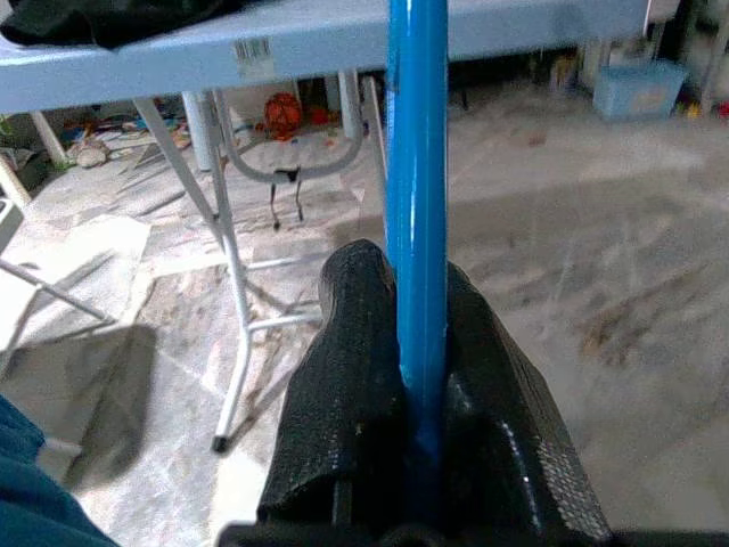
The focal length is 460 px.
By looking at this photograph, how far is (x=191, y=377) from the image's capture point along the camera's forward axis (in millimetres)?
1074

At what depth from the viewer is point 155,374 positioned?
109.6 cm

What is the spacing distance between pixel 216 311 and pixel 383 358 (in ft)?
4.12

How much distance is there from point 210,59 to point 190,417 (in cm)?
79.8

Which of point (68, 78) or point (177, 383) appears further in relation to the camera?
point (177, 383)

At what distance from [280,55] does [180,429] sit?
82.4 centimetres

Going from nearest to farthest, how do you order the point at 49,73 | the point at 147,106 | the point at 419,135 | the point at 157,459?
the point at 419,135
the point at 49,73
the point at 147,106
the point at 157,459

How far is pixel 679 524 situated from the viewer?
737 mm

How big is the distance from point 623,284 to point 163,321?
47.11 inches

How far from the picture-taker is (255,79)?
0.43 metres

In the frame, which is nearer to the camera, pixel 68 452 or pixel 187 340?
pixel 68 452

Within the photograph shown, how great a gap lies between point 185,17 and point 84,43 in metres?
0.10

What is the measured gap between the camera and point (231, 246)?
93.0 centimetres

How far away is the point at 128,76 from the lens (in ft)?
1.38

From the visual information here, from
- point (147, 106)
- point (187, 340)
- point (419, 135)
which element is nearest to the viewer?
point (419, 135)

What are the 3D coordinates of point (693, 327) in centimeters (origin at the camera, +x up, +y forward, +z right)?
(-13.2, 102.9, 73.2)

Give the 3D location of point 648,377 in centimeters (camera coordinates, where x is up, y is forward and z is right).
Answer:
(-22.2, 93.8, 57.7)

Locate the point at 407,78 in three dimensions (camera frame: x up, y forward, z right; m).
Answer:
(0.027, 0.066, 0.006)

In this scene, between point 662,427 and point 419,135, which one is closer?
point 419,135

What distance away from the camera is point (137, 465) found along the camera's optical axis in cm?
91.3

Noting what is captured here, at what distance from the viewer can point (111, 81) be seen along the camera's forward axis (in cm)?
42.3

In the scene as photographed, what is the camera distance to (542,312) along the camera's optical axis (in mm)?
1106

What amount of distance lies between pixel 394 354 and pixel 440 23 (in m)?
0.05
